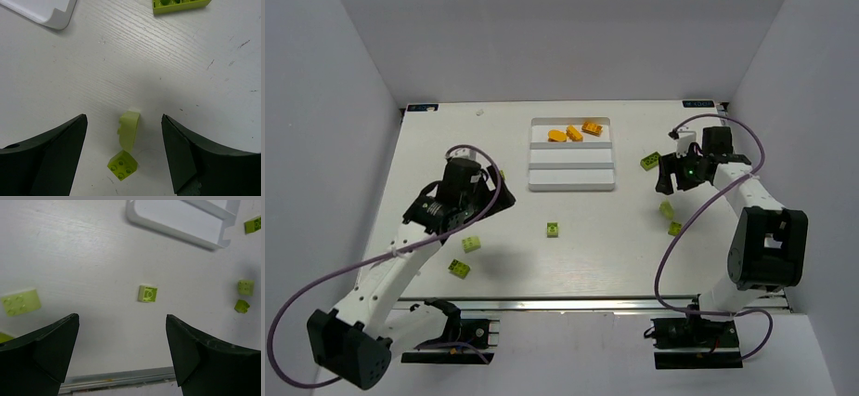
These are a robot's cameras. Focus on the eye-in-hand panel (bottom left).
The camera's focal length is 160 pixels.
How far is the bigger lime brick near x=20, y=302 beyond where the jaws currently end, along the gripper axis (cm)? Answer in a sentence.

To be level with the bigger lime brick near x=20, y=302, the gripper must still advance 6.9 cm.

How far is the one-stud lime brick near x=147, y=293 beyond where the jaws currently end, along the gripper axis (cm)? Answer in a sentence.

To be level with the one-stud lime brick near x=147, y=293, the gripper must still advance 13.9 cm.

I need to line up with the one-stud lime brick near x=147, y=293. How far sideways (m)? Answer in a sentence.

The arm's lateral step to align the jaws with the one-stud lime brick near x=147, y=293 is 0.047 m right.

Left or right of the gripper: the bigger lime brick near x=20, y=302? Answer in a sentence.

To reach the bigger lime brick near x=20, y=302, the hand has to go left.

